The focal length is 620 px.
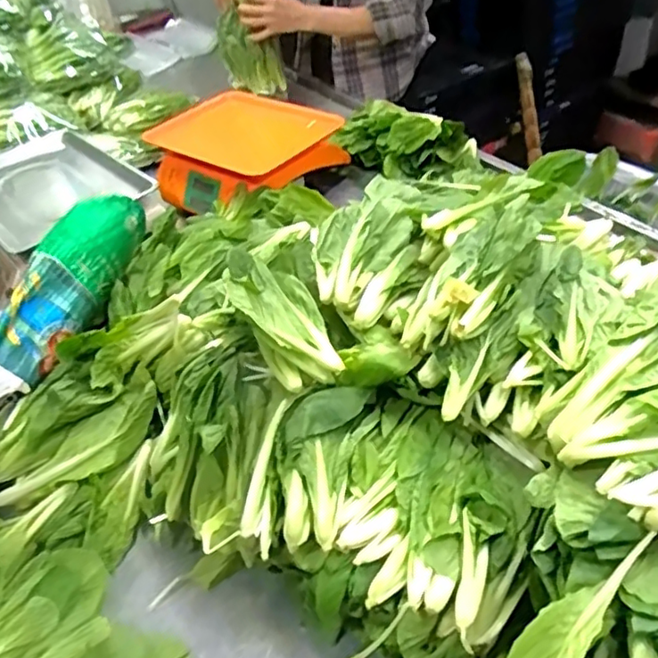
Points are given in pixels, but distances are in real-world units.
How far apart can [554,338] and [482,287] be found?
0.069 metres

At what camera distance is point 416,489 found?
510 mm

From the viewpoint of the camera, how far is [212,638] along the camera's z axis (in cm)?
57.4

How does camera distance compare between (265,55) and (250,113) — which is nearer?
(250,113)

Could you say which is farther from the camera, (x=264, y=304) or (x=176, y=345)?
(x=176, y=345)

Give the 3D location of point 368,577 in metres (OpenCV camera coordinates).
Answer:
(0.031, 0.197, 0.496)

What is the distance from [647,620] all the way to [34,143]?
1.140 m

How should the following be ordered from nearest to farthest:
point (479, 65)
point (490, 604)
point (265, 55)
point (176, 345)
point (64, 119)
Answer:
1. point (490, 604)
2. point (176, 345)
3. point (64, 119)
4. point (265, 55)
5. point (479, 65)

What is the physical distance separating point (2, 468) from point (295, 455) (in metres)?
0.357

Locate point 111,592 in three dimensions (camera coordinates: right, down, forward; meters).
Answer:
(-0.215, 0.260, 0.615)

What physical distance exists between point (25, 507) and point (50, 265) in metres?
0.276

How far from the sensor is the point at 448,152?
1057mm

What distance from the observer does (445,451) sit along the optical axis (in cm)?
52.2

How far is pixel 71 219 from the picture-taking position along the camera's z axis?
0.780 m

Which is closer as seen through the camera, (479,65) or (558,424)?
(558,424)

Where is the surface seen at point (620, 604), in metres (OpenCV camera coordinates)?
(0.174, 0.164, 0.375)

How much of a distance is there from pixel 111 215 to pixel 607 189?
1.153m

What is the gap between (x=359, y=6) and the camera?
1317mm

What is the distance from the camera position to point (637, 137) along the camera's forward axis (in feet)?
8.211

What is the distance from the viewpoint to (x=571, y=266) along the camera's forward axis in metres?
0.498

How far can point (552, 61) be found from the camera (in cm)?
203.4

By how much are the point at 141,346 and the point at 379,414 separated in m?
0.283

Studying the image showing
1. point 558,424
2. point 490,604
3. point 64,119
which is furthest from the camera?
point 64,119
